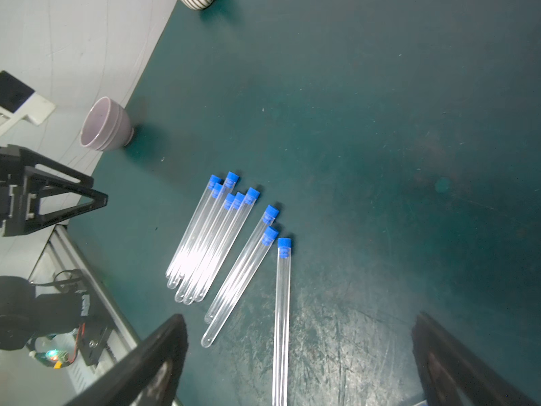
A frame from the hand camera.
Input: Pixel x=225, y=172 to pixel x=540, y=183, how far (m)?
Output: Approximately 0.357 m.
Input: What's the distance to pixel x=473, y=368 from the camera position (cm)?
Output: Approximately 6.0 cm.
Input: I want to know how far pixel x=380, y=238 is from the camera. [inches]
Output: Approximately 8.6 in.
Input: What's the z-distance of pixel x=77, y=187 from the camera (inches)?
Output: Approximately 11.2 in.
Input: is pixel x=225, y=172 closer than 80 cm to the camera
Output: Yes.
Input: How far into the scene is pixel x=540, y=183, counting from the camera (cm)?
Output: Approximately 16.1 cm.
